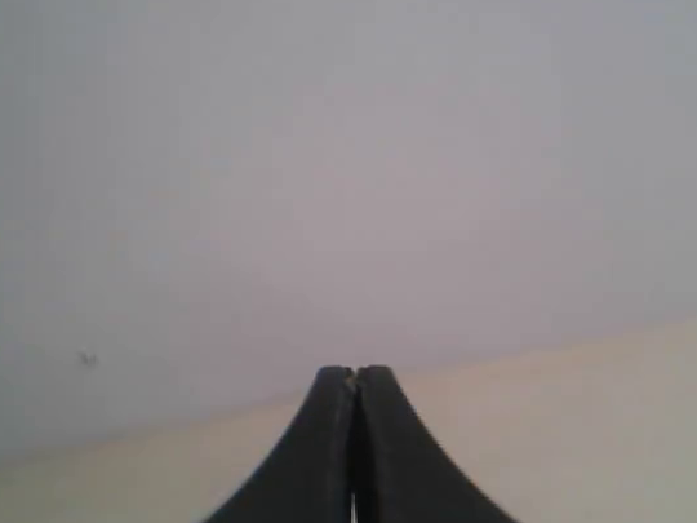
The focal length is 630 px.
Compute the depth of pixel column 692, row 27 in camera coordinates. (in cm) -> 46.2 centimeters
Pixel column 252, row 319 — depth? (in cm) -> 62.1 centimeters
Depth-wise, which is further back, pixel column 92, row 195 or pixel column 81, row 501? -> pixel column 81, row 501
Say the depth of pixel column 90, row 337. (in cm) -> 64.3 centimeters
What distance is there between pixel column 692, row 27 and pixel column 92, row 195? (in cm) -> 49.9 centimeters
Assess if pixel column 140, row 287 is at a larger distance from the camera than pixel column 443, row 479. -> yes
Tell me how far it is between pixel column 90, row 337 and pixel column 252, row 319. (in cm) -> 16.6 centimeters
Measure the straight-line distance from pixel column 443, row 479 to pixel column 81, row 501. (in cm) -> 66.9 centimeters
